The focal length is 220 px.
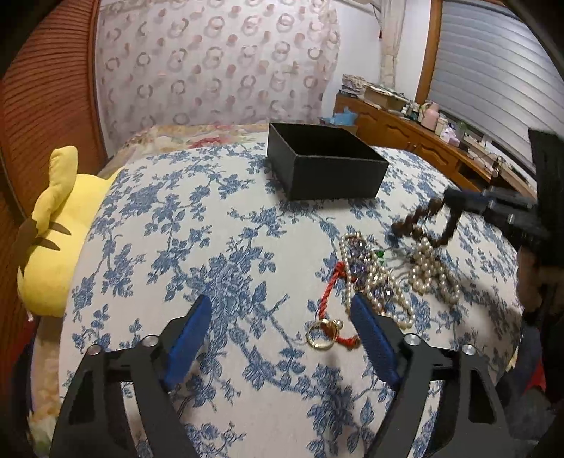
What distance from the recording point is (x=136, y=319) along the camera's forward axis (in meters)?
0.13

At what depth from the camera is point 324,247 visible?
201 mm

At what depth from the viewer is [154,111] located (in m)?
1.48

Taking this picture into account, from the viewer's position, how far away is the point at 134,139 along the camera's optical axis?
95.5 cm

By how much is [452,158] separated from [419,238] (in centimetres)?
132.4

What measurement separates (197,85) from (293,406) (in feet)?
7.06

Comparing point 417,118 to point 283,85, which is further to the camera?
point 283,85

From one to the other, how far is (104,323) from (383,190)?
368 millimetres

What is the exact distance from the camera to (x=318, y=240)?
20.6 cm

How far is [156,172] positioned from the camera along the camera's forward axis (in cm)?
27.3

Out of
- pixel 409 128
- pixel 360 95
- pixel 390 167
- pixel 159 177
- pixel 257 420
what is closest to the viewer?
pixel 257 420

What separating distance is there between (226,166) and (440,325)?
325 mm

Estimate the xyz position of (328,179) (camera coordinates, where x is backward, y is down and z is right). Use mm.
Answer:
(-235, -68, 52)

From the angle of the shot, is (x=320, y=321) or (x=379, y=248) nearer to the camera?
(x=320, y=321)

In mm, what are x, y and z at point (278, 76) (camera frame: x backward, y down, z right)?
(-1634, -1551, -29)

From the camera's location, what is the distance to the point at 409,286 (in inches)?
6.96

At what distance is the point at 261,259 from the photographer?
0.18 meters

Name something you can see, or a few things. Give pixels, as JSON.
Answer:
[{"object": "yellow plush toy", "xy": [53, 225]}, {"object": "red cord", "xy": [325, 295]}, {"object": "gold ring", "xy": [320, 334]}]
